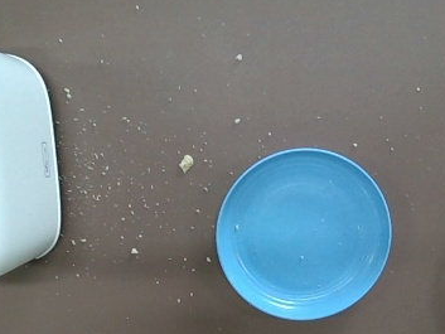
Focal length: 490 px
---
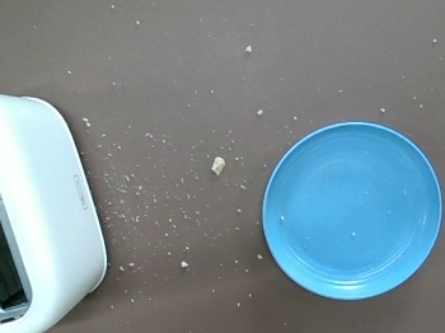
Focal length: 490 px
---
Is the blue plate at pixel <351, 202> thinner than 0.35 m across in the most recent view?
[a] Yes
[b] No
a
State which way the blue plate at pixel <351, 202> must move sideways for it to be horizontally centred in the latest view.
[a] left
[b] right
a
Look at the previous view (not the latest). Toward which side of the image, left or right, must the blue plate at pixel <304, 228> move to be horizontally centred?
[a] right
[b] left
b
